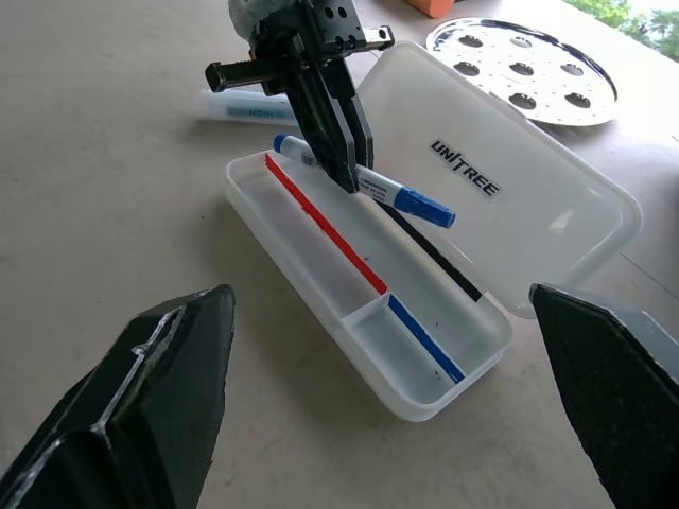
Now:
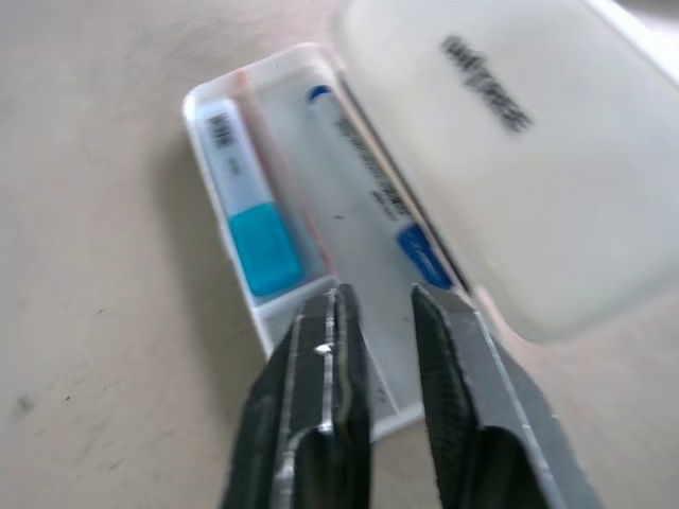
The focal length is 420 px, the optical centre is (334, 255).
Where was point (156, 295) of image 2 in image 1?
hidden
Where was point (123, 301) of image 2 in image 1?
hidden
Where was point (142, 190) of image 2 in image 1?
[193, 245]
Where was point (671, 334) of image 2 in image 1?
hidden
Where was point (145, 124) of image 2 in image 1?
[180, 194]
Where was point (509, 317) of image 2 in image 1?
[505, 307]
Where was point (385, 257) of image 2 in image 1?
[407, 284]
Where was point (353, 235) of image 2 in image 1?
[380, 271]
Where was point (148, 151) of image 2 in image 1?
[189, 214]
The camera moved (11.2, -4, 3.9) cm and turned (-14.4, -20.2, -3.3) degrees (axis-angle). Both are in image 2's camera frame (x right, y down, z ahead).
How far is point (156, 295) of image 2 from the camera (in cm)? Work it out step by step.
In image 1: hidden, so can't triangulate
Depth by eye ~ 19.8 cm
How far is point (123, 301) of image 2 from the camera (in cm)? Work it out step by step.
In image 1: hidden, so can't triangulate
Depth by eye ~ 19.9 cm
